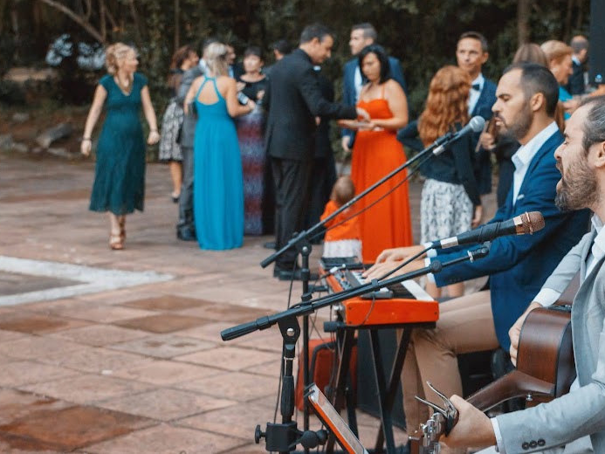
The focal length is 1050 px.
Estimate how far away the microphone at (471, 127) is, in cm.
428.1
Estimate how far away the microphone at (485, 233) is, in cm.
300.8
